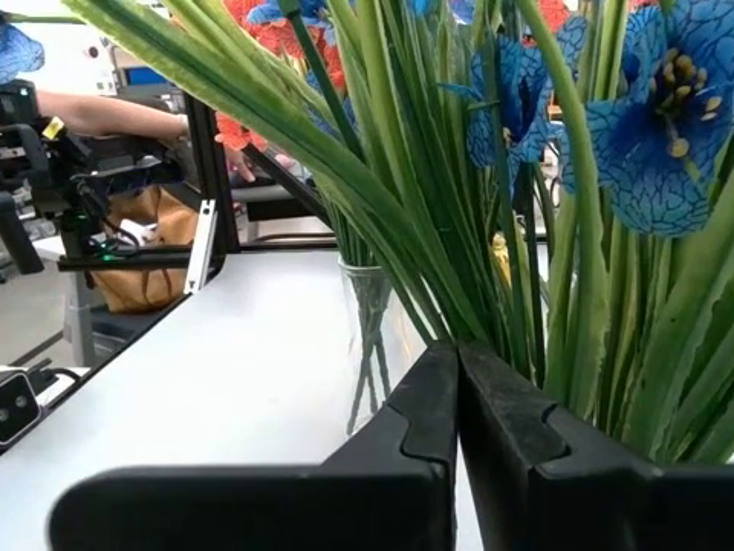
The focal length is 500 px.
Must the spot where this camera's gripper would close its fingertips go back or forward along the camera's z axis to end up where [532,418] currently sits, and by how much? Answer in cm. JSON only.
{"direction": "back", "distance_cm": 4.1}

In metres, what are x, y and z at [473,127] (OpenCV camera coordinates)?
(0.027, -0.038, 0.125)

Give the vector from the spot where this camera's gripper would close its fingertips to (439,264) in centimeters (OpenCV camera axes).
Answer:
(-0.1, -2.2, 2.1)

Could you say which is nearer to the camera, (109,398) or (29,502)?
(29,502)

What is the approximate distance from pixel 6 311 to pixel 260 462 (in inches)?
121.87

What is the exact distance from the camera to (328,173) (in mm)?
123

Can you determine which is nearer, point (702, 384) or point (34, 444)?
point (702, 384)

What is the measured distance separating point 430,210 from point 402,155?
1.6 centimetres

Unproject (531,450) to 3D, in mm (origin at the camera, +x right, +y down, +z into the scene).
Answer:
(21, 22, 60)

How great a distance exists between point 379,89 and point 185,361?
1.426ft

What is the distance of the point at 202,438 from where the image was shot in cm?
38.3

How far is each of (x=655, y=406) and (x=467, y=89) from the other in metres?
0.09

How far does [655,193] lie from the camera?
101mm

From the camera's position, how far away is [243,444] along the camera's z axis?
371 mm

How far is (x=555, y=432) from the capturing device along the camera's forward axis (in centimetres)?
6.3

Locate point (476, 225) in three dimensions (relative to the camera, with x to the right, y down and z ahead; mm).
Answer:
(30, -13, 131)

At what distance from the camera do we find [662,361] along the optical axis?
107 mm

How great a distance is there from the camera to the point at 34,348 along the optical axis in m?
2.39

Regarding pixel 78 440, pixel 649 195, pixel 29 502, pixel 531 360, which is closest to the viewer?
pixel 649 195

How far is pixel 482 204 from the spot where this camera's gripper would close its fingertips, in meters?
0.05

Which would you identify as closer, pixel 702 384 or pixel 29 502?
pixel 702 384

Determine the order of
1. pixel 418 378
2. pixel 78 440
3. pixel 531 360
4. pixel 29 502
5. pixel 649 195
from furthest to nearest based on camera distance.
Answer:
pixel 78 440 → pixel 29 502 → pixel 531 360 → pixel 649 195 → pixel 418 378

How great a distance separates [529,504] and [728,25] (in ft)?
0.31

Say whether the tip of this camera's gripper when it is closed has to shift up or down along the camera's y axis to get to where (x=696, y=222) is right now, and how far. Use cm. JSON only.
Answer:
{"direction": "up", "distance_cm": 3.0}

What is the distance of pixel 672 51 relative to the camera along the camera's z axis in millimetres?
94

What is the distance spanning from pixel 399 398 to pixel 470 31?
0.09 meters

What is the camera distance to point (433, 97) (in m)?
0.12
